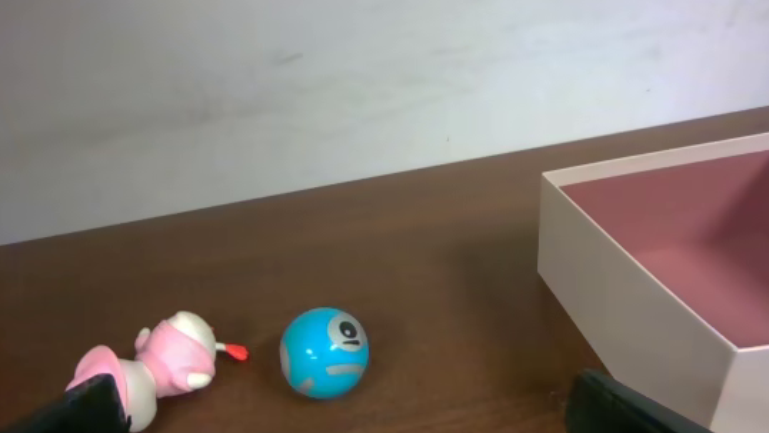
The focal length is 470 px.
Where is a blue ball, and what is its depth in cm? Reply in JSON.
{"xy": [325, 353], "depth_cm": 28.6}
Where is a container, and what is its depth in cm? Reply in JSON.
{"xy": [635, 317], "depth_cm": 24.8}
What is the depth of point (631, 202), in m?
0.35
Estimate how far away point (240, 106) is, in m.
0.58
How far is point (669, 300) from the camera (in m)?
0.22
